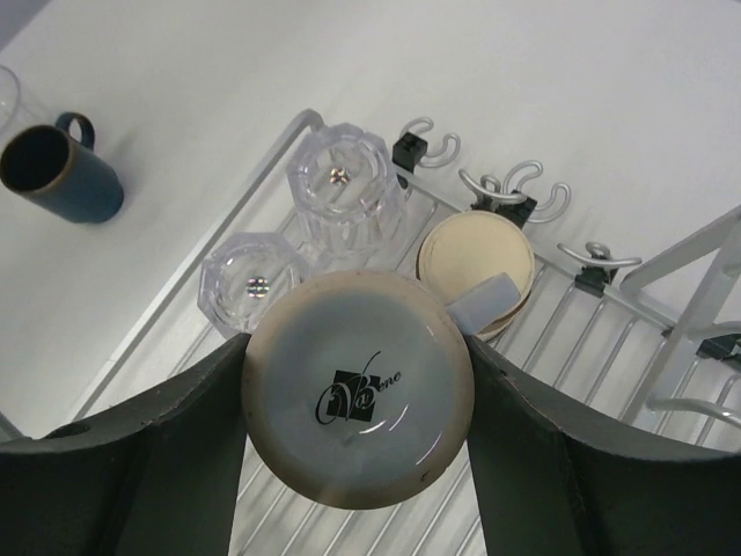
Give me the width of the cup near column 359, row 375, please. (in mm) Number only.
63

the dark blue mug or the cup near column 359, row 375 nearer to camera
cup

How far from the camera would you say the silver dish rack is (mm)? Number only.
355

